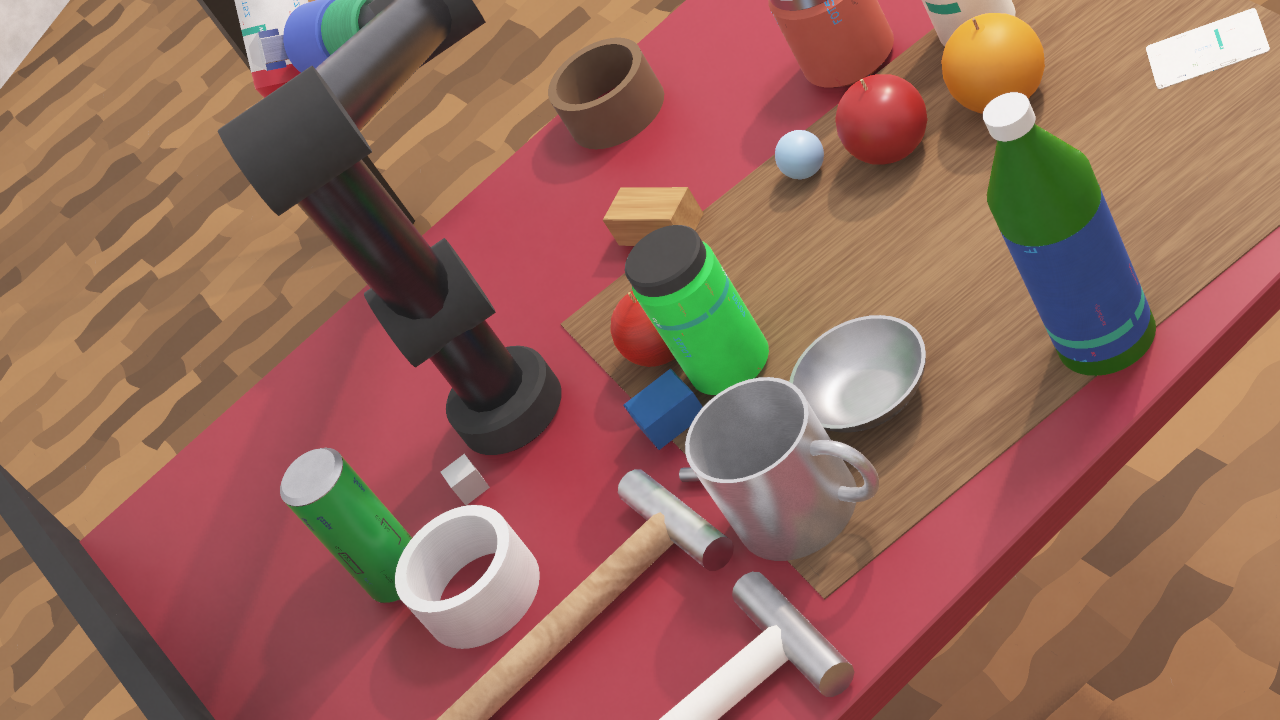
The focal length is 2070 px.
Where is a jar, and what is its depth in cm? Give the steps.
Location: (696, 309)
Opposite edges: (658, 331), (733, 286)
Span in pixels = √((733 − 658)² + (331 − 286)²) = 87 px
True span ≈ 6.4 cm
Distance = focal length × true span / span in pixels = 2070 × 6.4 / 87 = 152.3 cm
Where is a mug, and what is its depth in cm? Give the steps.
Location: (786, 491)
Opposite edges: (708, 402), (837, 534)
Span in pixels = √((837 − 708)² + (534 − 402)²) = 185 px
True span ≈ 12.7 cm
Distance = focal length × true span / span in pixels = 2070 × 12.7 / 185 = 142.1 cm
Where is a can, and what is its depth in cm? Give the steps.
Location: (347, 519)
Opposite edges: (296, 460), (395, 570)
Span in pixels = √((395 − 296)² + (570 − 460)²) = 148 px
True span ≈ 11.3 cm
Distance = focal length × true span / span in pixels = 2070 × 11.3 / 148 = 158.0 cm
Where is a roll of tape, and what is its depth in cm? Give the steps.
Location: (615, 106)
Opposite edges: (562, 120), (650, 67)
Span in pixels = √((650 − 562)² + (120 − 67)²) = 103 px
True span ≈ 9.1 cm
Distance = focal length × true span / span in pixels = 2070 × 9.1 / 103 = 182.9 cm
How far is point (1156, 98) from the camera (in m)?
1.57
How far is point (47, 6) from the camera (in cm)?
399.4
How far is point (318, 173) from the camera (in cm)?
133.9
